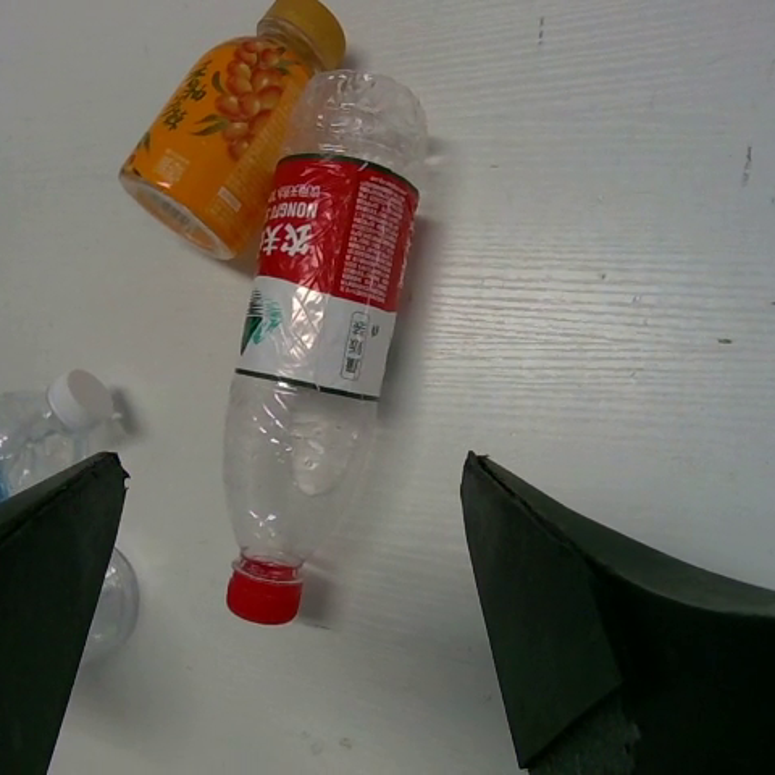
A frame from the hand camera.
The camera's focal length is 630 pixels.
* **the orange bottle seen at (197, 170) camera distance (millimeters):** 262
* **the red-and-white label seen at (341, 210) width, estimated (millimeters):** 58
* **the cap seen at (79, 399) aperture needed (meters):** 0.03
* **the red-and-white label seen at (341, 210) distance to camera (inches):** 10
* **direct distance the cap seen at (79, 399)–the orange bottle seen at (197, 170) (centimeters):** 13
